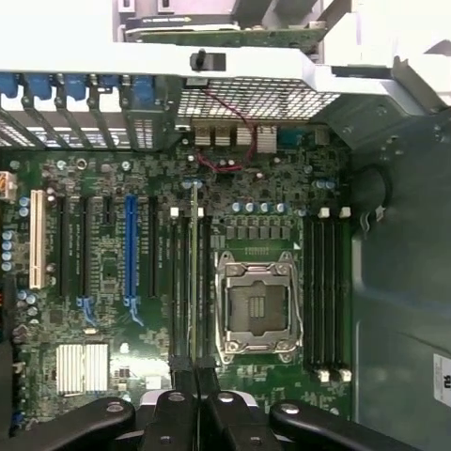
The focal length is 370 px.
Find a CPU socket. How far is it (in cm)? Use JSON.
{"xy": [257, 317], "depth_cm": 34.1}
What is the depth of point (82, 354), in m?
0.327
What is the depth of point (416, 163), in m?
0.261
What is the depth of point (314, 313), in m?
0.344
